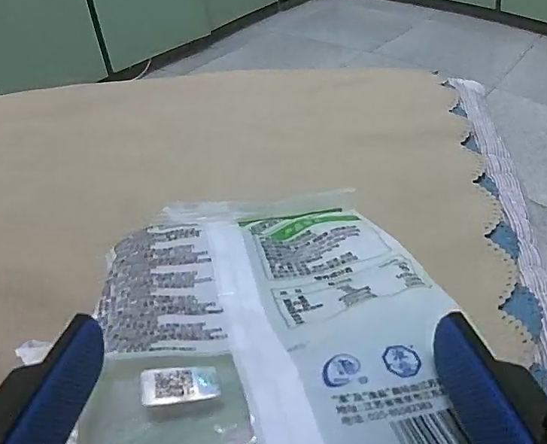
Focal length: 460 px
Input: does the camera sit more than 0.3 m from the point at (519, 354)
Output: No.
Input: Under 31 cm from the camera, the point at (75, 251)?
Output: Yes.
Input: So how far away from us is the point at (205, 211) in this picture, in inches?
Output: 8 in.
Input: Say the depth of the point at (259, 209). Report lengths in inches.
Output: 8 in.
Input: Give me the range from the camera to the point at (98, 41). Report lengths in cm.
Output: 147 cm.
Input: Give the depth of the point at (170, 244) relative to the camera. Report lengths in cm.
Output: 18 cm.
